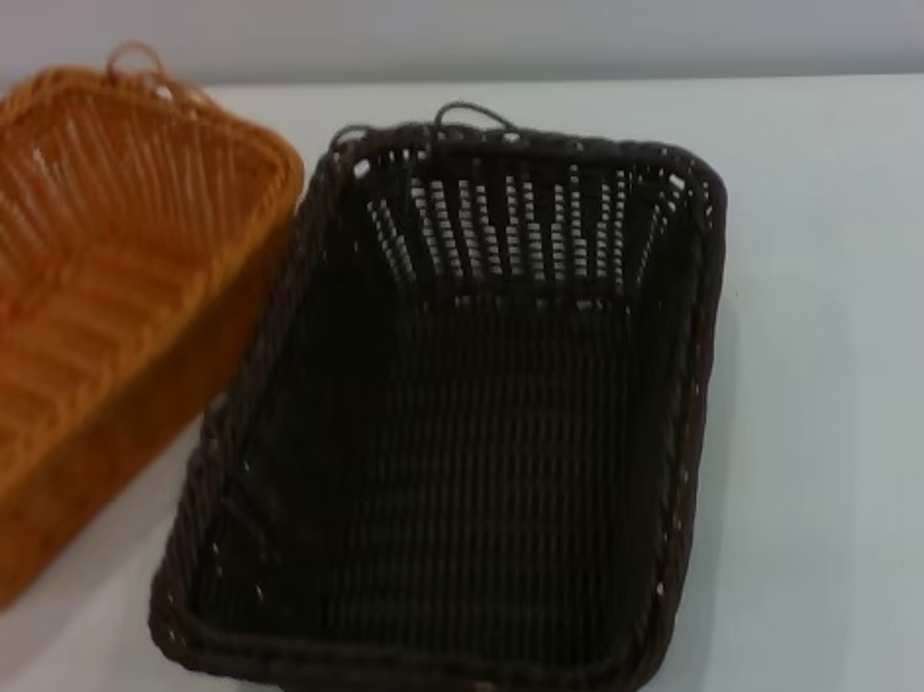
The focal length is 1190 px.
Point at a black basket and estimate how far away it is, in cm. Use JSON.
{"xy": [434, 524], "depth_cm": 57.4}
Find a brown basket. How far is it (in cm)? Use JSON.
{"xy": [146, 200], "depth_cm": 69.3}
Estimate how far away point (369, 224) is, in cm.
62.2
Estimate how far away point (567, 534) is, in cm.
56.7
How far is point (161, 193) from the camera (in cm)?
68.5
